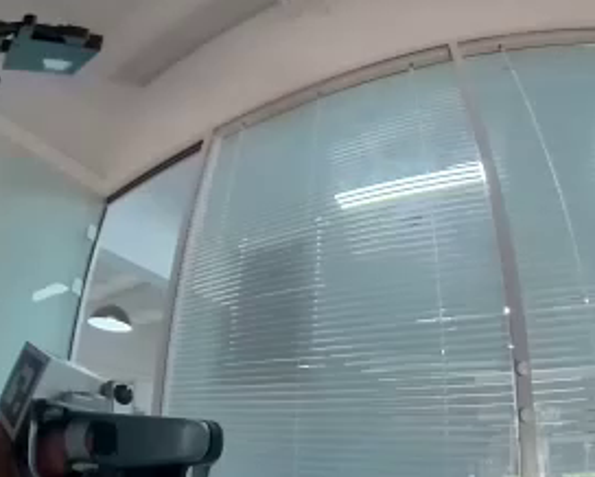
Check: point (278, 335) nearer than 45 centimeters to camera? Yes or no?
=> no
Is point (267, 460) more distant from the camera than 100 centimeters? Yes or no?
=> no
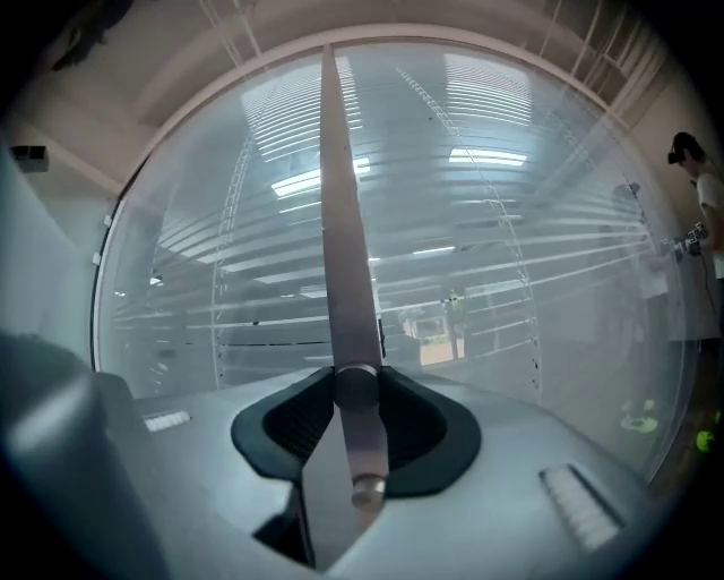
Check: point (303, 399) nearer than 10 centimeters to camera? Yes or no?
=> yes
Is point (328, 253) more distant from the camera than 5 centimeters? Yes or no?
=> yes
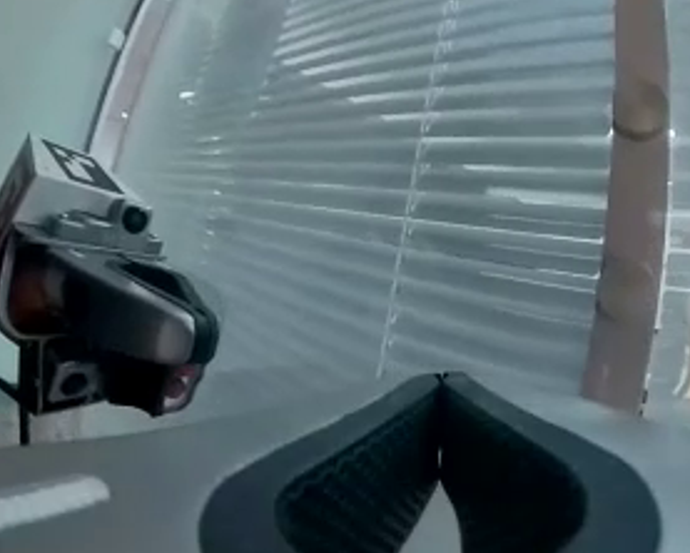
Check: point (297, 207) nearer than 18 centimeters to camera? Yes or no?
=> no
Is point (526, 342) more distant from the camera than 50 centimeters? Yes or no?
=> no
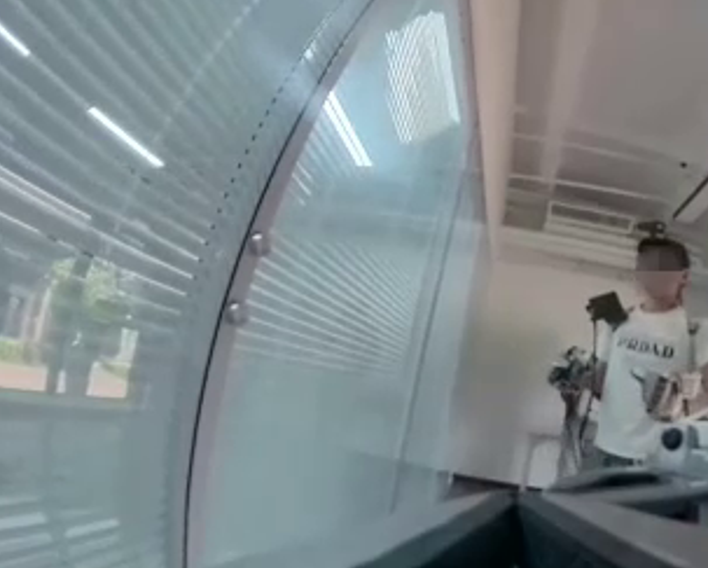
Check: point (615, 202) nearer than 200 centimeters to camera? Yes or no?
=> no
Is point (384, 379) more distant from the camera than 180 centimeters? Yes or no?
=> no
